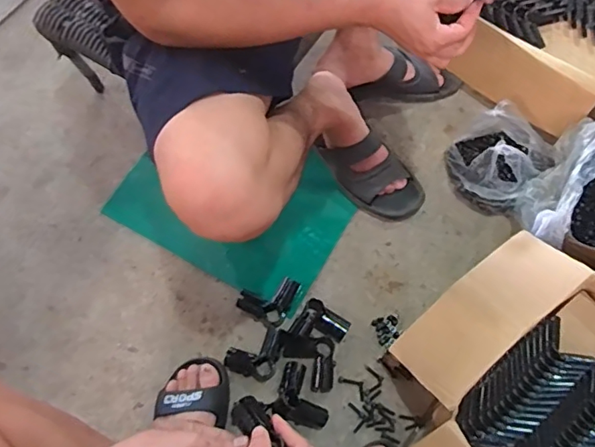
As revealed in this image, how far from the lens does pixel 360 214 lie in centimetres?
93.9

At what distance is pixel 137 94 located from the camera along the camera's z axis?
0.670 m

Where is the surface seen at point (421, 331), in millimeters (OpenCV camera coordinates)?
(189, 164, 785)

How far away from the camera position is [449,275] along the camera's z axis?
0.885 m

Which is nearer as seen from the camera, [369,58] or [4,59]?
[369,58]

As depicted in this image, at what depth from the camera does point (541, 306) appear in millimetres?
730

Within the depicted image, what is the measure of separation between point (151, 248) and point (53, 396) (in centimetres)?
27.7

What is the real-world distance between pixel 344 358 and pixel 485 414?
0.239m

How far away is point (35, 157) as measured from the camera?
39.80 inches

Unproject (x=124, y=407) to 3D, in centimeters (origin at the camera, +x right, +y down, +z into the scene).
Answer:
(-27.3, 29.2, 85.3)

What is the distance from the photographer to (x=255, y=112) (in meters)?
0.627

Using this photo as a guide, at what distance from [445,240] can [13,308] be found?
29.37 inches

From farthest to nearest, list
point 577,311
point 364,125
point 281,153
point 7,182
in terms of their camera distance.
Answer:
point 7,182 > point 364,125 > point 577,311 > point 281,153

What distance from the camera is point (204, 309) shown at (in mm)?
894

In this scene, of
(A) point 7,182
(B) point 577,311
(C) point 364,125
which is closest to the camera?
(B) point 577,311

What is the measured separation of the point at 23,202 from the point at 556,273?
35.97 inches

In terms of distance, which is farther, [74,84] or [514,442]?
[74,84]

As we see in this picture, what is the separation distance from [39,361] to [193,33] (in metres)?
0.600

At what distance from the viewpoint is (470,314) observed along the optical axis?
2.525ft

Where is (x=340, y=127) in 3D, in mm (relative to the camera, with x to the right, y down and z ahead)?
(73, -159, 874)

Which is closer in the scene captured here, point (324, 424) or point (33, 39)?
point (324, 424)

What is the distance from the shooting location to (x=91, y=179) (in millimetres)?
992

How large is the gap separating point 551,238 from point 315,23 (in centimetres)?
50.1
